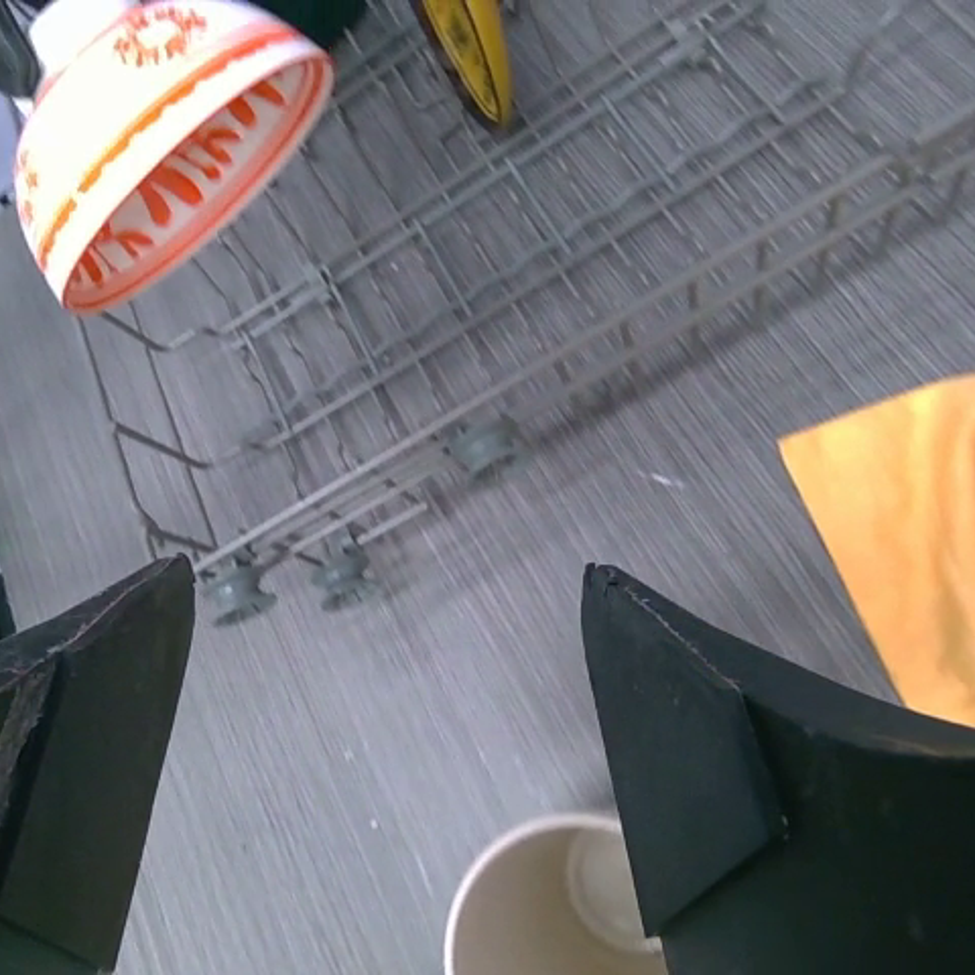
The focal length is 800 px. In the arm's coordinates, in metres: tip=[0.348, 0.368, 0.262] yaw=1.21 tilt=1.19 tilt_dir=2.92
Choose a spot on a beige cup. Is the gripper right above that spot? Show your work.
Beige cup: at (545, 904)
Going straight down, the gripper lands at: (568, 666)
Error right in the picture ~ -0.010 m
Error up in the picture ~ -0.096 m
Picture right, in the arm's axes = (cos(yaw), sin(yaw)) = (cos(1.21), sin(1.21)) = (0.353, 0.936)
Picture up, in the arm's axes = (-sin(yaw), cos(yaw)) = (-0.936, 0.353)
Move = error right * picture right + error up * picture up = -0.010 * (0.353, 0.936) + (-0.096) * (-0.936, 0.353) = (0.086, -0.043) m
New position = tip + move = (0.348, 0.368) + (0.086, -0.043) = (0.434, 0.325) m
Distance to move = sqrt(0.086**2 + (-0.043)**2) = 0.096 m
Lined up (within 0.02 m)? 0.096 >= 0.02, so no
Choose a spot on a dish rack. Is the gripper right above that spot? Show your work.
Dish rack: at (689, 181)
Going straight down, the gripper lands at: (568, 666)
Error right in the picture ~ 0.076 m
Error up in the picture ~ 0.235 m
Picture right, in the arm's axes = (cos(yaw), sin(yaw)) = (cos(1.21), sin(1.21)) = (0.353, 0.936)
Picture up, in the arm's axes = (-sin(yaw), cos(yaw)) = (-0.936, 0.353)
Move = error right * picture right + error up * picture up = 0.076 * (0.353, 0.936) + 0.235 * (-0.936, 0.353) = (-0.193, 0.154) m
New position = tip + move = (0.348, 0.368) + (-0.193, 0.154) = (0.155, 0.522) m
Distance to move = sqrt((-0.193)**2 + 0.154**2) = 0.247 m
Lined up (within 0.02 m)? 0.247 >= 0.02, so no
